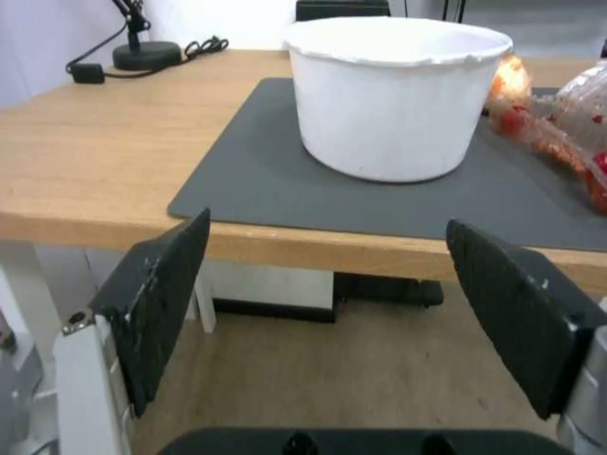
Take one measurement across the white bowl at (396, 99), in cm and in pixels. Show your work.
Real span ≈ 17.9 cm
Edges: (295, 94), (482, 104)
Apparent span = √((482 - 295)² + (104 - 94)²) = 187 px
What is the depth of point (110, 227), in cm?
28.3
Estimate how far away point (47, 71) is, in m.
0.756
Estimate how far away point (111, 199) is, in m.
0.304
